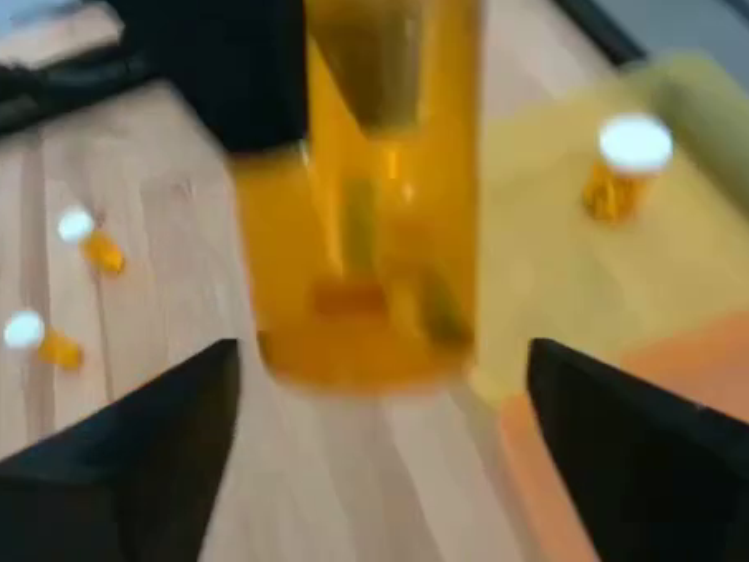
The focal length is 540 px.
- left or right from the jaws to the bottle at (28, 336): left
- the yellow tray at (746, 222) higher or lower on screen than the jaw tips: higher
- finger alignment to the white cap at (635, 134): 0.195 m right and 0.014 m up
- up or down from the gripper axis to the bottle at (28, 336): down
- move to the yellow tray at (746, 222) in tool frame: 0.289 m right, 0.048 m down and 0.273 m forward
